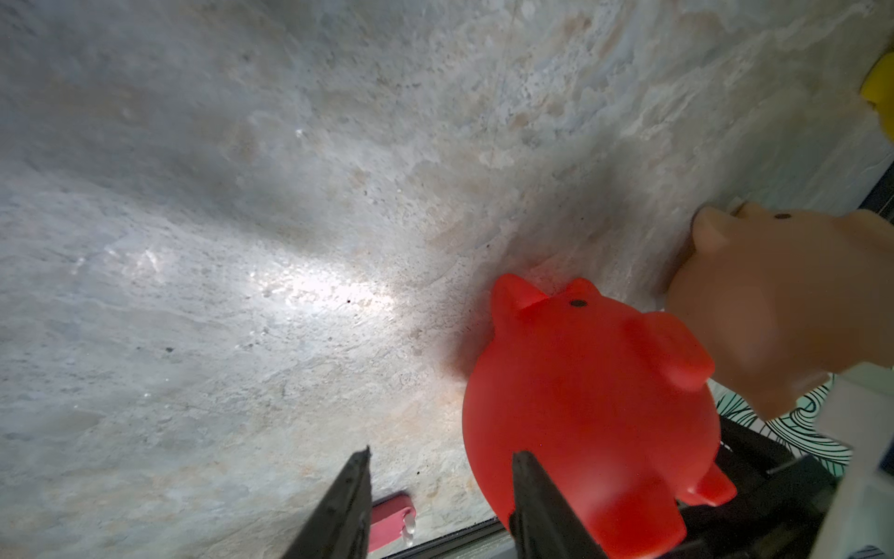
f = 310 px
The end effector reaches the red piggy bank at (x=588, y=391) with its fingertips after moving 55 mm right, 3 mm up and 24 mm forward.
